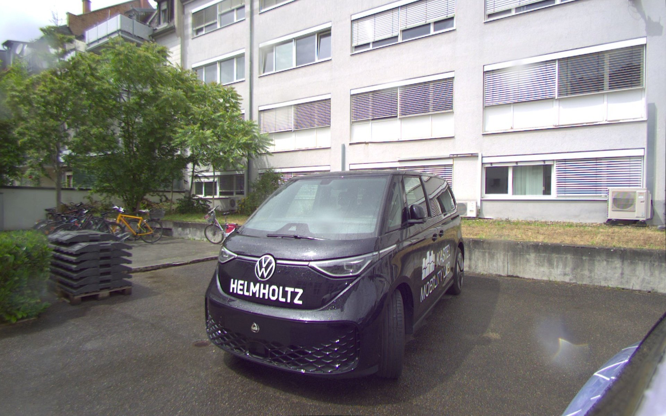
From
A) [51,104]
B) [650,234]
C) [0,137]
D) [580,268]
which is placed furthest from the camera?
[0,137]

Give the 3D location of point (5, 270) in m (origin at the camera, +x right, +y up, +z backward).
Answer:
(-3.80, -0.75, -4.06)

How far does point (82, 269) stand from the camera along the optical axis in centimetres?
504

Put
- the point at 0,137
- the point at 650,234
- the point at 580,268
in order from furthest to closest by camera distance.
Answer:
the point at 0,137 > the point at 650,234 > the point at 580,268

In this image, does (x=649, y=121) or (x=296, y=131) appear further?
(x=296, y=131)

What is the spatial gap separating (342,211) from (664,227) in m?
8.91

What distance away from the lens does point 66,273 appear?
5112 millimetres

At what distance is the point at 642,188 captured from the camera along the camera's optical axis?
947 cm

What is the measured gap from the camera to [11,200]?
14079 millimetres

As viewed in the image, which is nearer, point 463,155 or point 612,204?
point 612,204

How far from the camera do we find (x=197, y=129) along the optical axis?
12.2 meters

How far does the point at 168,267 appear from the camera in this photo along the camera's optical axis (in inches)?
304

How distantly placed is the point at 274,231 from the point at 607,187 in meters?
11.2

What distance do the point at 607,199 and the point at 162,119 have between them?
50.0ft

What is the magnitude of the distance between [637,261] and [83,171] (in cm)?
1704

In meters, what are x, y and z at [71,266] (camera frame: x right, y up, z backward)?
(-3.74, -0.87, -5.01)

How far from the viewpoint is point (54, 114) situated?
1145 cm

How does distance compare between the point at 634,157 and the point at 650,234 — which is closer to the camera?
the point at 650,234

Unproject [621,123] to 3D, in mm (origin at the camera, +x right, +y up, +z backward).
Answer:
(8510, 2267, -10022)

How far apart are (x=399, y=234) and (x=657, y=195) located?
10.7 meters

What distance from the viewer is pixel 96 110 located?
12.5m

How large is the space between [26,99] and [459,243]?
12.9 meters

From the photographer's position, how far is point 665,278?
5.57 meters
